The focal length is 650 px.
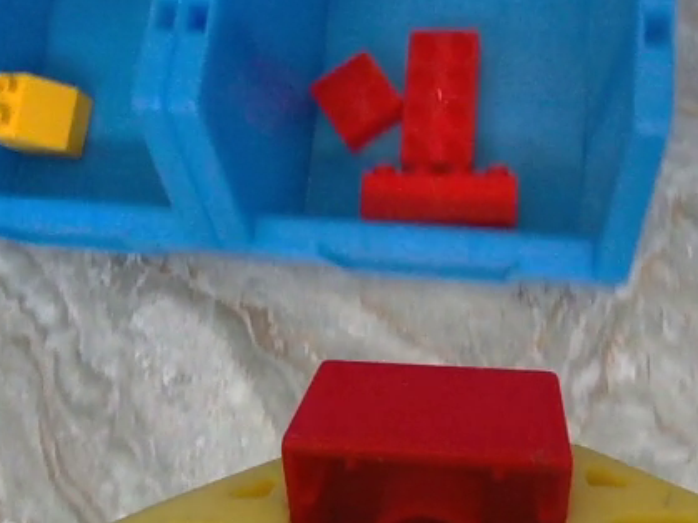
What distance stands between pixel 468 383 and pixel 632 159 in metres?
0.132

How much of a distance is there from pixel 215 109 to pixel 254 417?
0.480 feet

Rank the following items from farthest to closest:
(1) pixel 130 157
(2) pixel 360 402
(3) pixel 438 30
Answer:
(1) pixel 130 157 → (3) pixel 438 30 → (2) pixel 360 402

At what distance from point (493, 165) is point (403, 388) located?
203 millimetres

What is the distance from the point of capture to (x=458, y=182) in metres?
0.260

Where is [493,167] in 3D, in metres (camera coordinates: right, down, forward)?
(0.060, -0.039, 0.263)

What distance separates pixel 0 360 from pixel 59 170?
97mm

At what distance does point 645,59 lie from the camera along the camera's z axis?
175mm

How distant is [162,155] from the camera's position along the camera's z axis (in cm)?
22.4

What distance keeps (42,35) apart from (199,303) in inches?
6.72

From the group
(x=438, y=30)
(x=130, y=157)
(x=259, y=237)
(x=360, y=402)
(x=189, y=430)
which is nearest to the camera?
(x=360, y=402)

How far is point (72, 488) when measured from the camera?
31.5cm

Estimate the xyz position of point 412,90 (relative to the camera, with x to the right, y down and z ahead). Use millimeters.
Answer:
(28, -75, 282)

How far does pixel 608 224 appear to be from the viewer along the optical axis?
0.203 meters

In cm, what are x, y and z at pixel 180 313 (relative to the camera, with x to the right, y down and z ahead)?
(-7.8, 2.4, 31.7)

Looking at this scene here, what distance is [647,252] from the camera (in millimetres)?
271

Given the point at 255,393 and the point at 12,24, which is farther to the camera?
the point at 12,24

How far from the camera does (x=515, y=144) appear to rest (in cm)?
28.9

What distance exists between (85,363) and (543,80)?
0.254 meters

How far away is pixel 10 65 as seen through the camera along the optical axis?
1.108 ft

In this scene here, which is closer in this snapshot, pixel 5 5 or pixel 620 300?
pixel 620 300

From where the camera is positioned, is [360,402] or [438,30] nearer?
[360,402]

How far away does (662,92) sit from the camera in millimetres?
172
